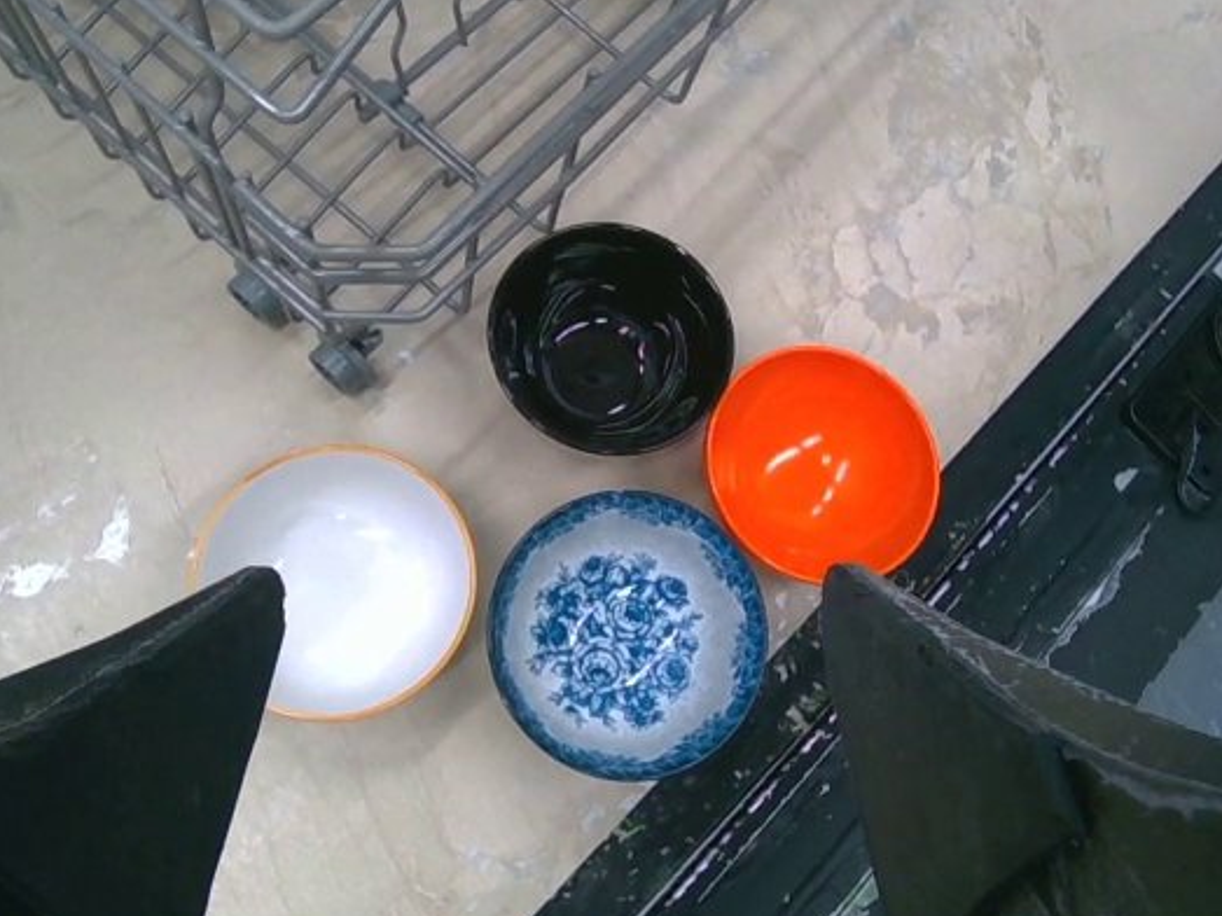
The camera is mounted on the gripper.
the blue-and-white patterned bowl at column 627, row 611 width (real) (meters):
0.12
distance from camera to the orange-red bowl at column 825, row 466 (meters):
0.45
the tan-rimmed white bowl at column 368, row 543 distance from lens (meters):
0.41
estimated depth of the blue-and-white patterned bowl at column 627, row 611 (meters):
0.43
